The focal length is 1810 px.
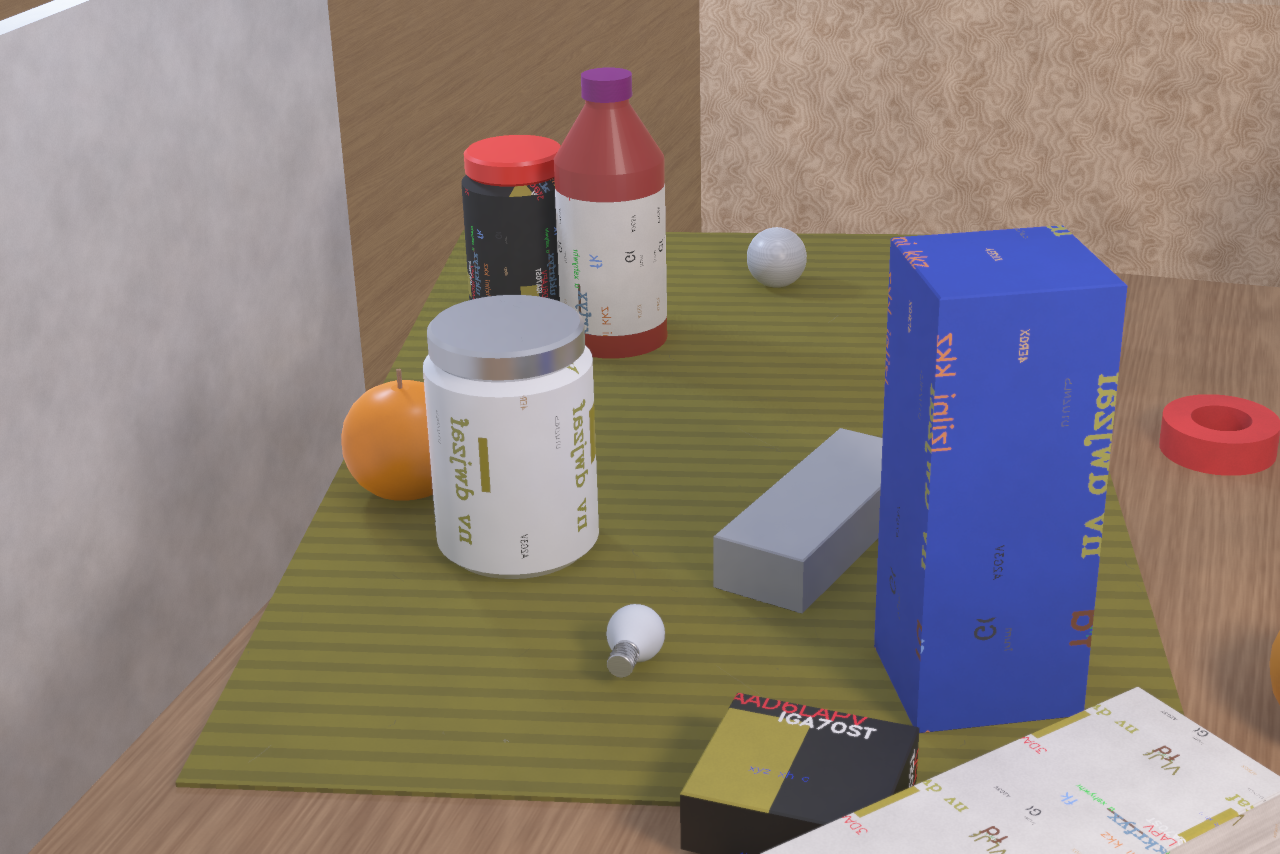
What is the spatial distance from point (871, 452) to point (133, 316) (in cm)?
49.2

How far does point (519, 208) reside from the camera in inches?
43.57

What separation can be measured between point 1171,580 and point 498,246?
0.46 meters

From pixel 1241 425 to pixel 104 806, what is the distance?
0.62 metres

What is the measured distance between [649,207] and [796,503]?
27.0cm

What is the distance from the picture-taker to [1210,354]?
110.0 centimetres

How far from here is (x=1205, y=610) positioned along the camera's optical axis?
83.9cm

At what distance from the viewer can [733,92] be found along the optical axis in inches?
59.67

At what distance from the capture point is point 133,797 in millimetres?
731

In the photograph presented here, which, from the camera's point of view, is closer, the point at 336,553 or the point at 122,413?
the point at 336,553

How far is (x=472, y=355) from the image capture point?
822 millimetres

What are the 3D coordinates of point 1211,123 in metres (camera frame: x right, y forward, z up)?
(0.444, 1.407, 0.236)

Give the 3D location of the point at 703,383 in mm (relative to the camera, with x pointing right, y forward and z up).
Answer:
(38, 1073, 26)

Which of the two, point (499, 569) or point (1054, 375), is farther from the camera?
point (499, 569)

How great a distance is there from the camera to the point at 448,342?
2.732ft

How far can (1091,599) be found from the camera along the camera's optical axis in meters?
0.74

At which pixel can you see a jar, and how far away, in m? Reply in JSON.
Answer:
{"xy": [511, 217], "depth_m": 1.109}
